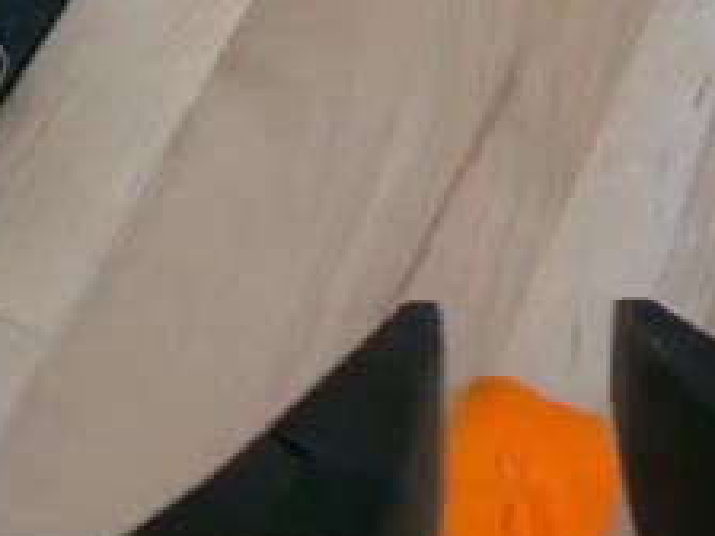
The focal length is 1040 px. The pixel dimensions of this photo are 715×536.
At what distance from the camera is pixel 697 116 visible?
240mm

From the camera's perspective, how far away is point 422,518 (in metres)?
0.082

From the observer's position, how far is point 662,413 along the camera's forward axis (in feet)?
0.288

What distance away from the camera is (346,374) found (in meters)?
0.088

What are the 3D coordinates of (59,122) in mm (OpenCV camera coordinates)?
(-73, -36, 256)

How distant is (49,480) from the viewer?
0.234 metres

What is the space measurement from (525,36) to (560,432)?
0.337 ft

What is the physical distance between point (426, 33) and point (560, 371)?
0.294ft

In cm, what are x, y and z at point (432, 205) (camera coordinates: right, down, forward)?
(1.8, -1.5, 24.1)

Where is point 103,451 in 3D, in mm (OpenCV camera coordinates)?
(-55, 40, 235)

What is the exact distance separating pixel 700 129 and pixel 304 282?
101mm

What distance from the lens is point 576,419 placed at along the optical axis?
20.1cm

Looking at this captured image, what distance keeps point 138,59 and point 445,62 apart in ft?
0.253

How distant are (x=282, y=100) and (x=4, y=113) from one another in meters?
0.069

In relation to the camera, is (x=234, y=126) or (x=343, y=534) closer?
(x=343, y=534)

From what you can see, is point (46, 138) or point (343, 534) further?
point (46, 138)

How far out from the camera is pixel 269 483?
68mm

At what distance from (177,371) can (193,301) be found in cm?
1.6

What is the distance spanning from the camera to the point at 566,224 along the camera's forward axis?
0.776 feet

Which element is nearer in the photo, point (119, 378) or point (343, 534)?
point (343, 534)

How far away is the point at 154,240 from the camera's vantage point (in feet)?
0.807
